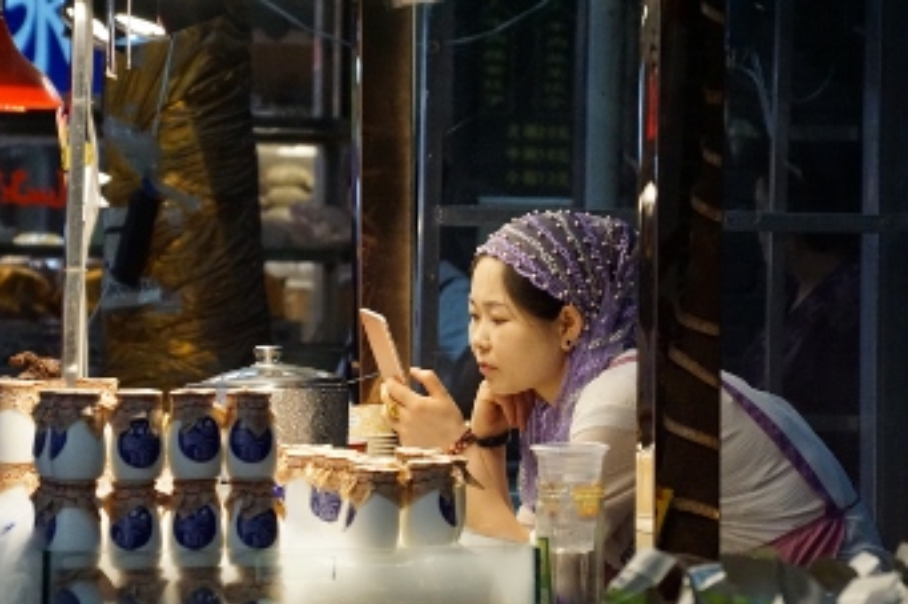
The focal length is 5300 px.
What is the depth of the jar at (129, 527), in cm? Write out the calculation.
Opposite edges: (132, 485), (135, 569)
Physical span ≈ 10.2 cm
Span in pixels = sqrt((135 - 132)^2 + (569 - 485)^2) = 84 px
Depth = focal length * physical span / span in pixels = 5300 * 10.2 / 84 = 643.6 cm
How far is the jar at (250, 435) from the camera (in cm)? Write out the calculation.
Opposite edges: (251, 389), (250, 482)
Physical span ≈ 11.1 cm
Span in pixels = sqrt((251 - 250)^2 + (482 - 389)^2) = 93 px
Depth = focal length * physical span / span in pixels = 5300 * 11.1 / 93 = 632.6 cm
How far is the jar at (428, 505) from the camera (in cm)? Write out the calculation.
Opposite edges: (434, 453), (434, 545)
Physical span ≈ 11.2 cm
Span in pixels = 545 - 453 = 92 px
Depth = focal length * physical span / span in pixels = 5300 * 11.2 / 92 = 645.2 cm
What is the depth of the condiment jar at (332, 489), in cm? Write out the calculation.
Opposite edges: (336, 448), (322, 537)
Physical span ≈ 11.0 cm
Span in pixels = sqrt((336 - 322)^2 + (537 - 448)^2) = 90 px
Depth = focal length * physical span / span in pixels = 5300 * 11.0 / 90 = 647.8 cm
